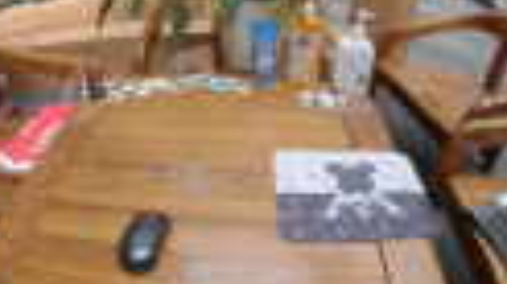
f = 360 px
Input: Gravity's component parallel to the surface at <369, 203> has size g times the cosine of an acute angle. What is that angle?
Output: ~88 degrees
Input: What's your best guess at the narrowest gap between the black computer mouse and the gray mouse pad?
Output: ~14.8 centimeters
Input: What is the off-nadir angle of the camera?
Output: ~54 degrees
